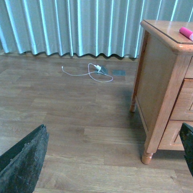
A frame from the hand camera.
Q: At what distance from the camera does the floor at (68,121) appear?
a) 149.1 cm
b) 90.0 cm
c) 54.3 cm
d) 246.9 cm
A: b
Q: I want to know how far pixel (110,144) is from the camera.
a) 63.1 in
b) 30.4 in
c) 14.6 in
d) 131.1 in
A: b
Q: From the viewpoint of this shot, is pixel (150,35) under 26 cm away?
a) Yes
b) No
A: b
